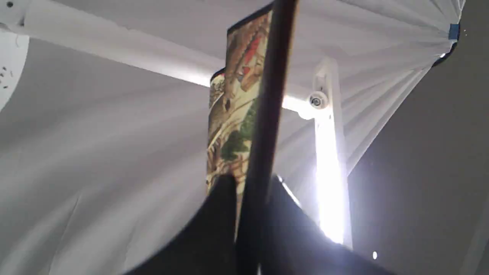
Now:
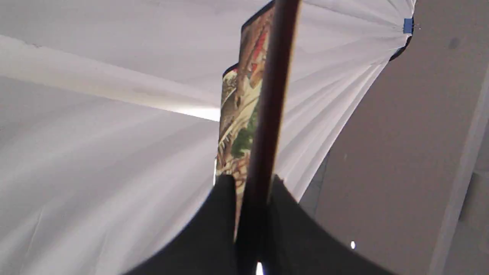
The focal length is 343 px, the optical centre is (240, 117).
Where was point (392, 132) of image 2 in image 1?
[424, 142]
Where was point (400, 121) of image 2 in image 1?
[434, 131]
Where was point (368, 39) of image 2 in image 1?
[411, 44]
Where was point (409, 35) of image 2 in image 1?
[455, 41]
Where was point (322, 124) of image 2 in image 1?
[357, 128]
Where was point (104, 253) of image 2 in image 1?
[135, 241]
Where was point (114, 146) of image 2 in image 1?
[150, 138]
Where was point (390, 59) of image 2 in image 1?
[433, 65]
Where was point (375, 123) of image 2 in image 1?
[407, 132]
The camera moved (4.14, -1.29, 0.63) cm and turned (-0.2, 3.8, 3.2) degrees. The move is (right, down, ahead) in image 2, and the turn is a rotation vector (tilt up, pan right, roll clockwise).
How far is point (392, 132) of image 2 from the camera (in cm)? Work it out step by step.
Same point in image 1: (424, 142)
Lens distortion: small
Corrected for the turn = (424, 142) rotated by (0.2, -3.8, -3.2) degrees = (397, 131)
Parallax in x = 397 - 392 = 5 px, too small to triangulate
Estimated depth ≈ 284.7 cm
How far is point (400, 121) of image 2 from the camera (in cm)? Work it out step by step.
Same point in image 1: (434, 131)
Lens distortion: small
Corrected for the turn = (434, 131) rotated by (0.2, -3.8, -3.2) degrees = (405, 119)
Parallax in x = 405 - 400 = 5 px, too small to triangulate
Estimated depth ≈ 278.1 cm
